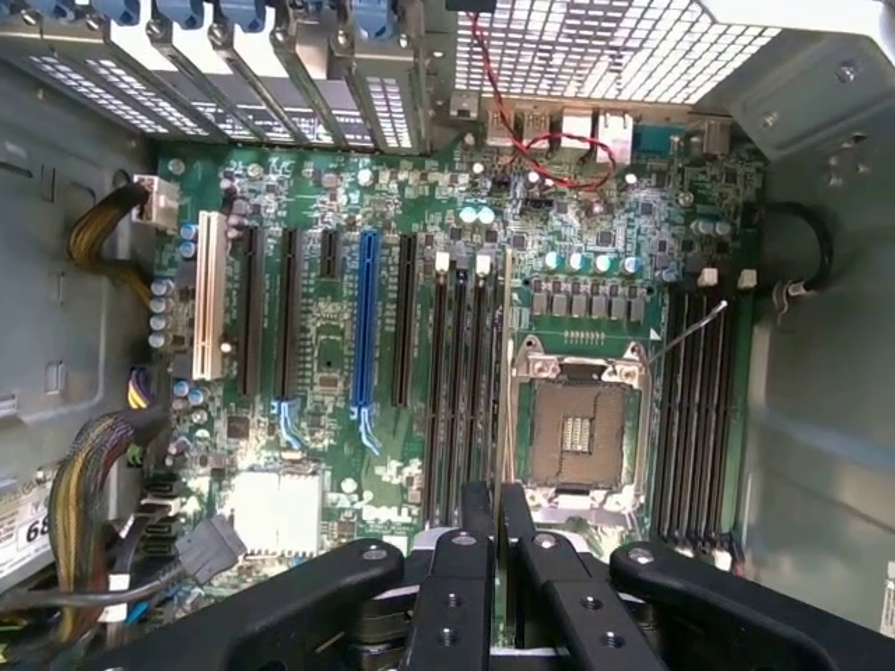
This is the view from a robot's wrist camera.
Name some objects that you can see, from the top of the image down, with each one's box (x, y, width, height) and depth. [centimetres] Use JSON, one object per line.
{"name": "red wire", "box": [467, 14, 150, 175], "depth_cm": 22.8}
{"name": "green motherboard", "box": [145, 126, 619, 474], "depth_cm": 29.2}
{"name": "multicolored cable bundle", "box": [69, 183, 82, 122], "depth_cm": 22.1}
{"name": "white expansion slot", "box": [193, 211, 35, 169], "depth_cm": 27.3}
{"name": "black RAM slot", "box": [236, 226, 30, 171], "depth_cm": 28.2}
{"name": "black expansion slot", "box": [274, 229, 29, 171], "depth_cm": 28.4}
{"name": "black expansion slot", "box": [320, 229, 21, 51], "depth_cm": 28.5}
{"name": "blue expansion slot", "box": [351, 231, 29, 180], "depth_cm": 28.3}
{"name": "black expansion slot", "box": [392, 233, 25, 175], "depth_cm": 28.3}
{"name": "black RAM slot", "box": [422, 274, 26, 247], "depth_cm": 29.3}
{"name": "black RAM slot", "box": [460, 277, 31, 209], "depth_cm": 29.1}
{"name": "black expansion slot", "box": [652, 292, 84, 255], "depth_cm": 29.5}
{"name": "multicolored cable bundle", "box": [127, 368, 28, 42], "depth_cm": 25.6}
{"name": "multicolored cable bundle", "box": [49, 414, 85, 230], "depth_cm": 21.1}

